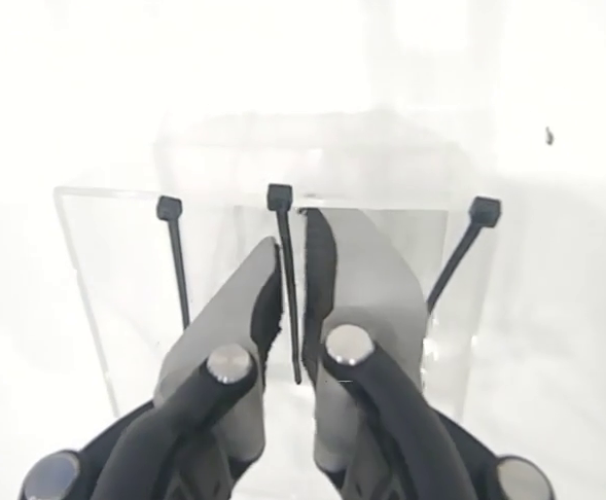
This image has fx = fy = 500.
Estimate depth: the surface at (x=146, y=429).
2.7 inches.
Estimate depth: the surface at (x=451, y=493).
2.5 inches.
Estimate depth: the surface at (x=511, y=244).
5.1 inches.
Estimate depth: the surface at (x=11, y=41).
4.9 inches.
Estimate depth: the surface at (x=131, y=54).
4.8 inches.
